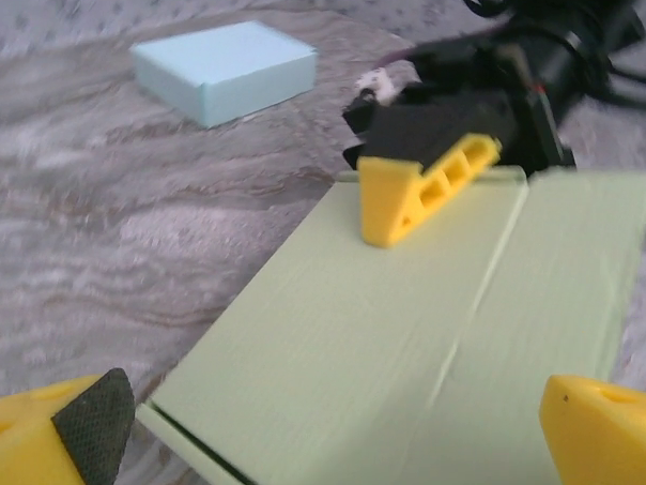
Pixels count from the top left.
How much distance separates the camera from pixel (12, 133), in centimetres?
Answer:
That's 33.7 cm.
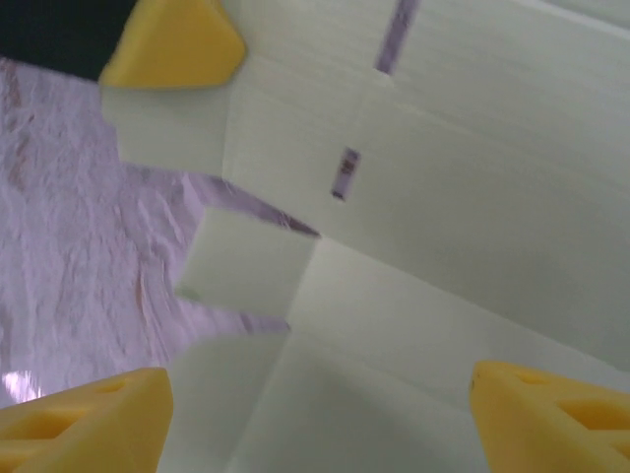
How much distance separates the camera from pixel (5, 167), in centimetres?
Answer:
That's 19.4 cm.
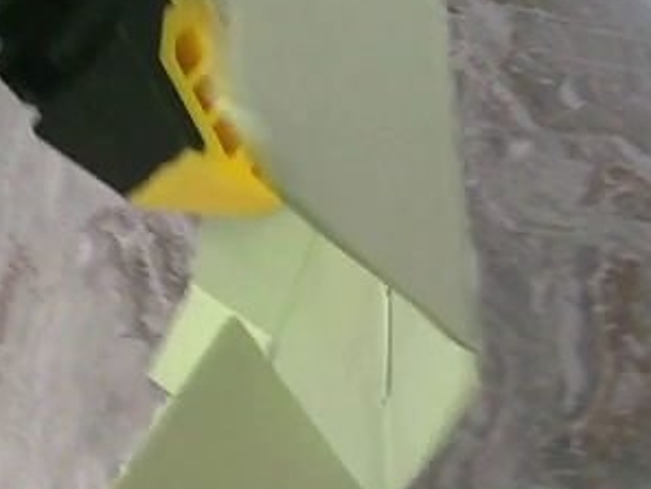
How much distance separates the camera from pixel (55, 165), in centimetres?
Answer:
That's 54.8 cm.
